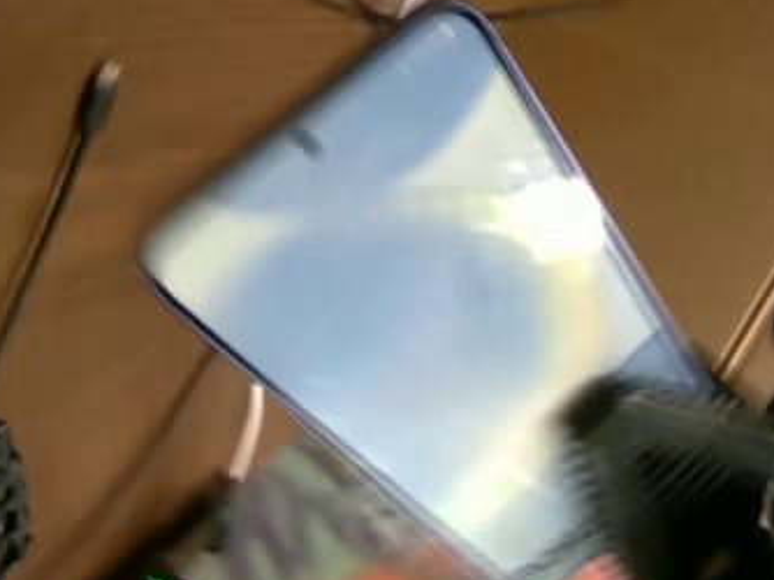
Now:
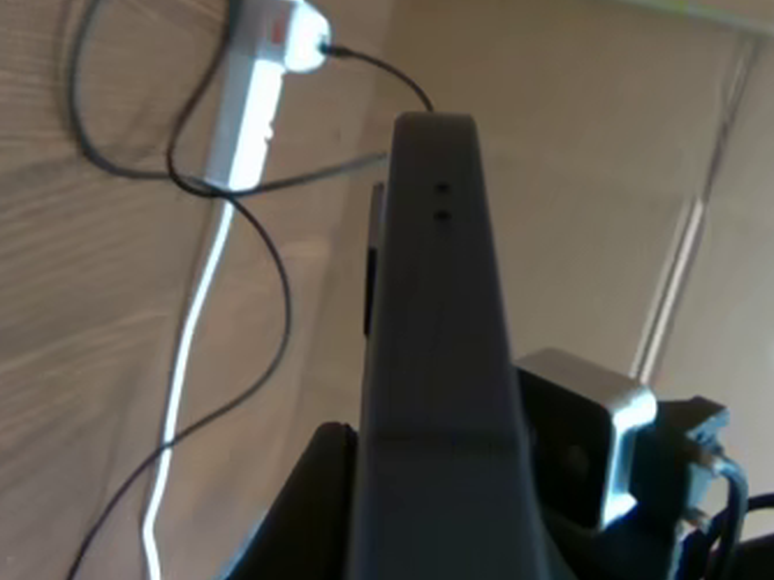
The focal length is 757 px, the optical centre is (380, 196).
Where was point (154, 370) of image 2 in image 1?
hidden
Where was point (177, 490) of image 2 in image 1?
hidden
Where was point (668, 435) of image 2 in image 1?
moved
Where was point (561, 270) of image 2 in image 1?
[692, 198]
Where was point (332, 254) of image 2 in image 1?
hidden
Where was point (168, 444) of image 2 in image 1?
hidden
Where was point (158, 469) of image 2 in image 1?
hidden
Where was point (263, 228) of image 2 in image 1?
hidden
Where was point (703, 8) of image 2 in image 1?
out of view
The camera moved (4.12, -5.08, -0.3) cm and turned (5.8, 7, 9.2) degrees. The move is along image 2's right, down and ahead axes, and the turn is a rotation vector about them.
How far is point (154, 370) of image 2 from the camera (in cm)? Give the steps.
Same point in image 1: hidden, so can't triangulate
Depth ≈ 58.0 cm
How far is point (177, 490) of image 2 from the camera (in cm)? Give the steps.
Same point in image 1: hidden, so can't triangulate
Depth ≈ 70.0 cm
